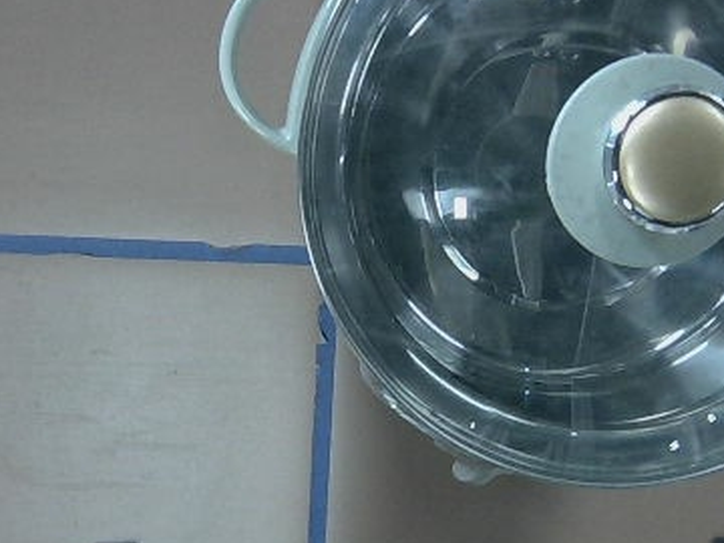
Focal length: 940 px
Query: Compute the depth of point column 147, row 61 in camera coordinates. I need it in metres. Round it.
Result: roughly 0.47 m
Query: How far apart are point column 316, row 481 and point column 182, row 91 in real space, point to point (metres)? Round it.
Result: roughly 0.21 m
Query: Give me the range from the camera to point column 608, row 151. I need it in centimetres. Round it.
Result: roughly 29 cm
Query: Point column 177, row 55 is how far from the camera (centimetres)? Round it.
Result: roughly 47 cm
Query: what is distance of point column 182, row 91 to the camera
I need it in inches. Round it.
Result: roughly 19 in
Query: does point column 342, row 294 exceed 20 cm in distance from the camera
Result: yes
